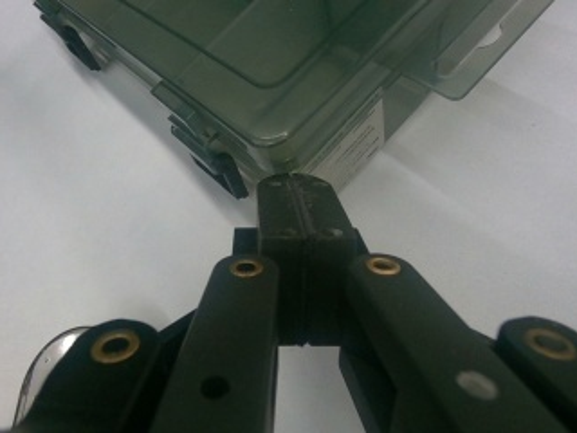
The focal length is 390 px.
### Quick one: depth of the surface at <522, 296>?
The surface at <522, 296> sits about 0.112 m away.

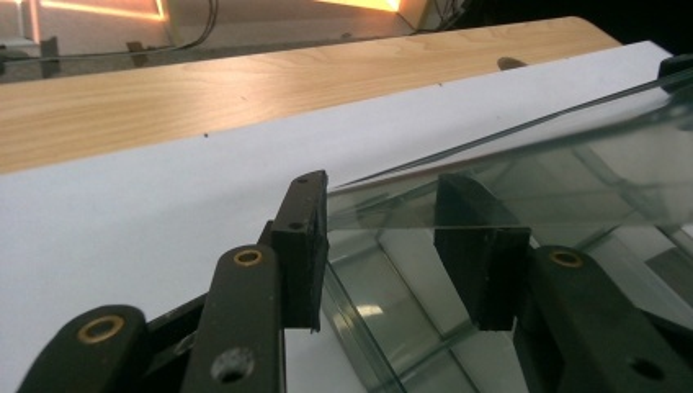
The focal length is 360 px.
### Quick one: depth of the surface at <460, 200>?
The surface at <460, 200> sits about 0.080 m away.

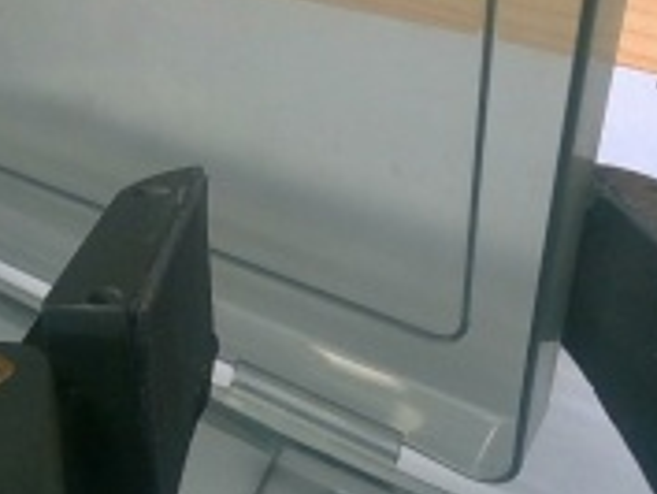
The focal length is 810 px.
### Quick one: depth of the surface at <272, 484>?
The surface at <272, 484> sits about 0.163 m away.

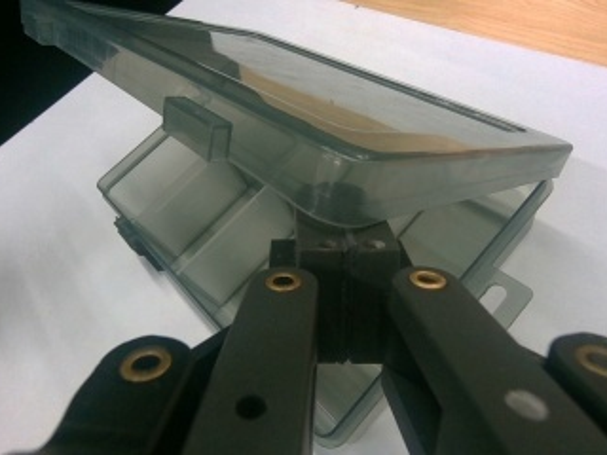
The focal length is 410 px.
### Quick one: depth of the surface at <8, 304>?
The surface at <8, 304> sits about 0.271 m away.

